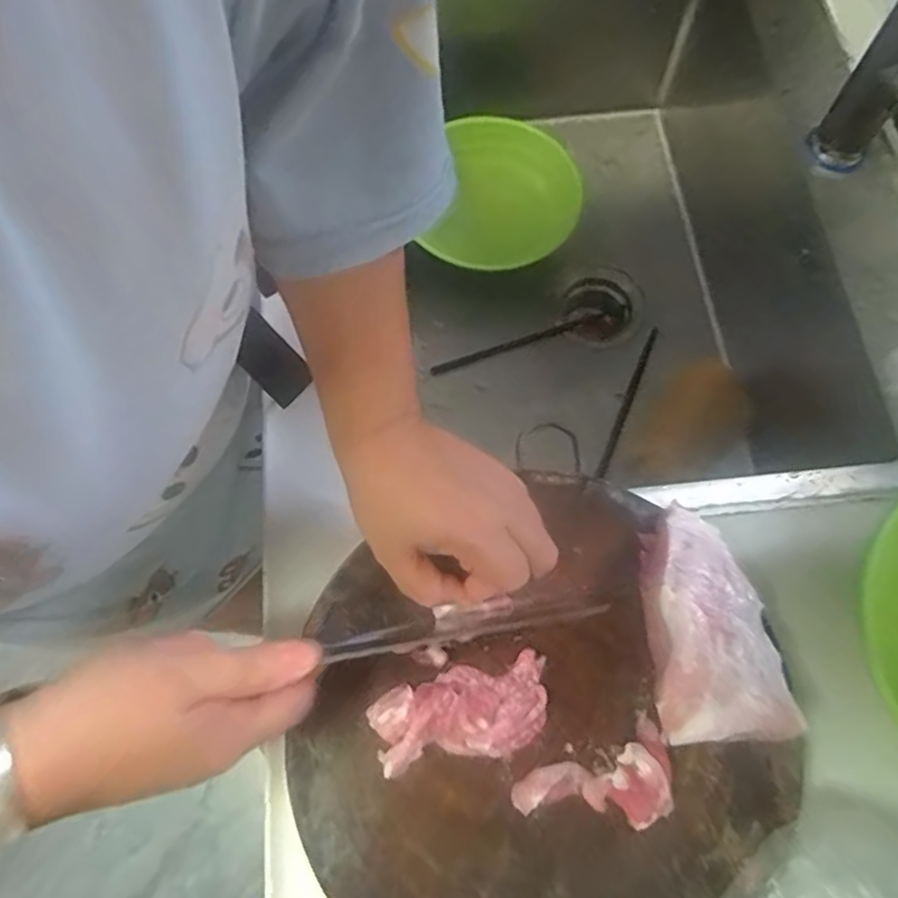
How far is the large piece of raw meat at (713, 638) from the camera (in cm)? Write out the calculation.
Opposite edges: (672, 503), (760, 741)
Actual span ≈ 14.2 cm
Span in the image = √((760 − 672)² + (741 − 503)²) = 254 px
Focal length ≈ 680 px
Distance = focal length × actual span / span in the image = 680 × 14.2 / 254 = 38.0 cm
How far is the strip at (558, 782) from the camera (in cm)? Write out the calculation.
Opposite edges: (516, 808), (660, 732)
Actual span ≈ 8.7 cm
Span in the image = √((660 − 516)² + (808 − 732)²) = 163 px
Distance = focal length × actual span / span in the image = 680 × 8.7 / 163 = 36.3 cm
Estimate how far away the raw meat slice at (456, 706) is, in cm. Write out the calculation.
Opposite edges: (374, 731), (546, 691)
Actual span ≈ 9.8 cm
Span in the image = √((546 − 374)² + (731 − 691)²) = 177 px
Distance = focal length × actual span / span in the image = 680 × 9.8 / 177 = 37.6 cm
